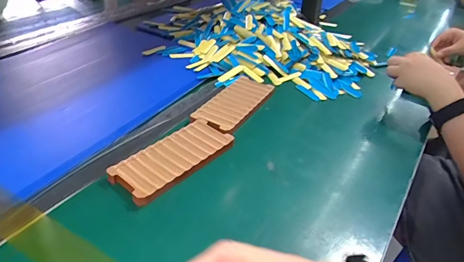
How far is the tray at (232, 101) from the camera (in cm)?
62.7
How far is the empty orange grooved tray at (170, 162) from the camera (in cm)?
50.6
